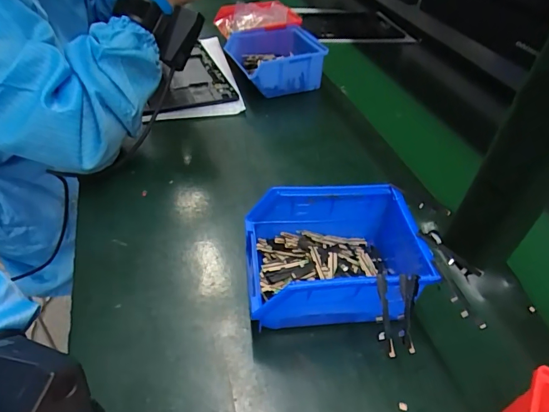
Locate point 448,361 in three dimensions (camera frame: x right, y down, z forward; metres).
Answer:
(0.138, 0.124, 0.314)

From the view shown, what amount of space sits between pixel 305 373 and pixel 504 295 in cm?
19.8

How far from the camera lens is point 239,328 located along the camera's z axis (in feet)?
1.079

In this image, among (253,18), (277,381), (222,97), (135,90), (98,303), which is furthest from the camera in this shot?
(253,18)

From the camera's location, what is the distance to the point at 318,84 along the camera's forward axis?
63.3 centimetres

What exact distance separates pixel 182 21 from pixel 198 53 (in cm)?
26.1

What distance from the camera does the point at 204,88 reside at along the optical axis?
60.8 cm

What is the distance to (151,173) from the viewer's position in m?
0.489

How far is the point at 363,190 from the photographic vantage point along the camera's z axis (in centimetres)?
35.3

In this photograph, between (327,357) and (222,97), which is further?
(222,97)

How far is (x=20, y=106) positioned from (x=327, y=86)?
41.7 cm

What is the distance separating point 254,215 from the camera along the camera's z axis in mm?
359

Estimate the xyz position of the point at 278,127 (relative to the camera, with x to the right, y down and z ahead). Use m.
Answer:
(0.006, -0.116, 0.576)

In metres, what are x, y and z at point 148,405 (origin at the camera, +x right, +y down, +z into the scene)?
(-0.088, 0.140, 0.283)

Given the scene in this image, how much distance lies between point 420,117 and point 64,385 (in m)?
1.191

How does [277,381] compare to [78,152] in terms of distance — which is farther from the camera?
[78,152]

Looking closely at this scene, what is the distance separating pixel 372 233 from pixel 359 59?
609mm

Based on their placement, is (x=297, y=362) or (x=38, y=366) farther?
(x=297, y=362)

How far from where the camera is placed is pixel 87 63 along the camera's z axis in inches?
16.28

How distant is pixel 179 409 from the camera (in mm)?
282

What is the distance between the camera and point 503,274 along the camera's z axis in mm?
366

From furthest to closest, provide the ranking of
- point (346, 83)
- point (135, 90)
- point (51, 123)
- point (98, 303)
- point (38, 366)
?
point (346, 83) → point (135, 90) → point (51, 123) → point (98, 303) → point (38, 366)

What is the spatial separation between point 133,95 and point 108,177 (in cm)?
9.9
